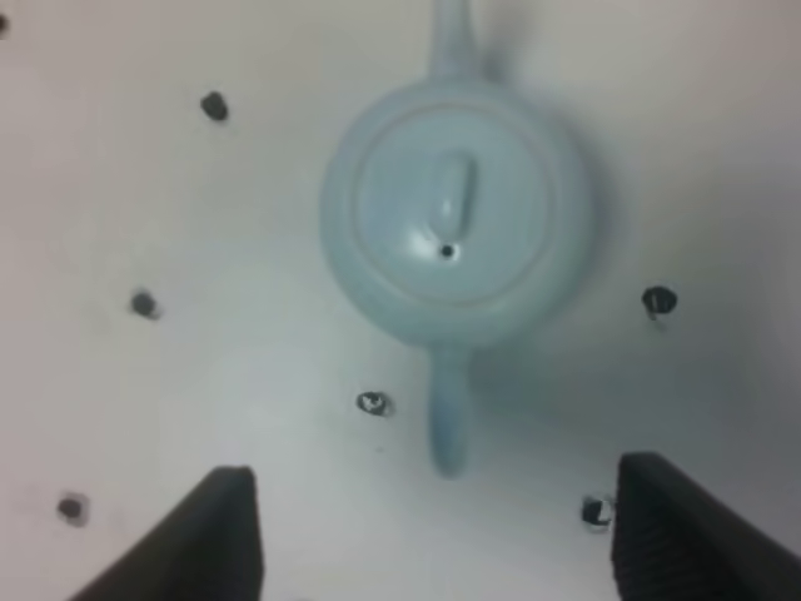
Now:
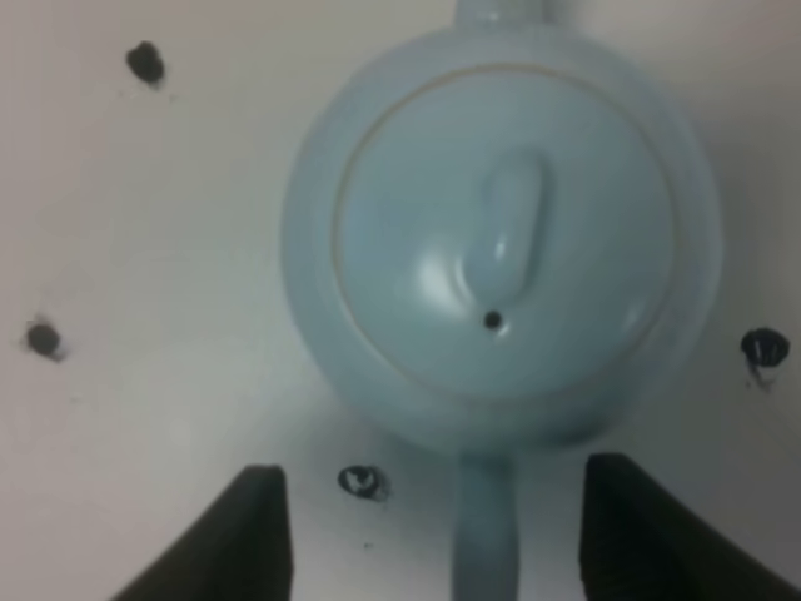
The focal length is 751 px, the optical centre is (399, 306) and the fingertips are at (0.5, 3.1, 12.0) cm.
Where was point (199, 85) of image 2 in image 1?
[253, 122]
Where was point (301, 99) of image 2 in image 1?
[325, 129]
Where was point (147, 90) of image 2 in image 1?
[215, 126]
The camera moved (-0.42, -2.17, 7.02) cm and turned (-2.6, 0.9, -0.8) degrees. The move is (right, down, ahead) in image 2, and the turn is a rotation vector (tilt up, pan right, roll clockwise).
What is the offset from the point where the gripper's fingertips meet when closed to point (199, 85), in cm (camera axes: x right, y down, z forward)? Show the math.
In image 1: (253, 122)
Lens distortion: small
With the camera's turn undone = (253, 122) rotated by (2.6, -0.9, 0.8) degrees = (242, 83)
Parallax in x = 242 - 199 = 43 px
Pixels from centre = 242 - 399 = -157 px
Depth = (focal length × move right - pixels from centre × move ahead) / parallax = (751 × (-0.42) - (-157) × 7.02) / 43 = (-315.42 - (-1102.14)) / 43 = 786.72 / 43 = 18.3 cm
Right of the camera = (x - centre x) × depth / focal length = (199 - 399) × 18.3 / 751 = -4.9 cm
Down from the camera = (y - centre y) × depth / focal length = (85 - 306) × 18.3 / 751 = -5.4 cm
Offset = (right, down, depth) - fingertips = (-4.9, -5.4, 18.3) - (0.5, 3.1, 12.0) = (-5.4, -8.5, 6.3) cm
Between the fingers? no
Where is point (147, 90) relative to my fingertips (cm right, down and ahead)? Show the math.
In image 1: (215, 126)
Lens distortion: small
With the camera's turn undone = (215, 126) rotated by (2.6, -0.9, 0.8) degrees = (203, 86)
Parallax in x = 203 - 147 = 56 px
Pixels from centre = 203 - 399 = -196 px
Depth = (focal length × move right - pixels from centre × move ahead) / parallax = (751 × (-0.42) - (-196) × 7.02) / 56 = (-315.42 - (-1375.92)) / 56 = 1060.5 / 56 = 18.9 cm
Right of the camera = (x - centre x) × depth / focal length = (147 - 399) × 18.9 / 751 = -6.3 cm
Down from the camera = (y - centre y) × depth / focal length = (90 - 306) × 18.9 / 751 = -5.4 cm
Offset = (right, down, depth) - fingertips = (-6.3, -5.4, 18.9) - (0.5, 3.1, 12.0) = (-6.8, -8.5, 6.9) cm
Between the fingers? no
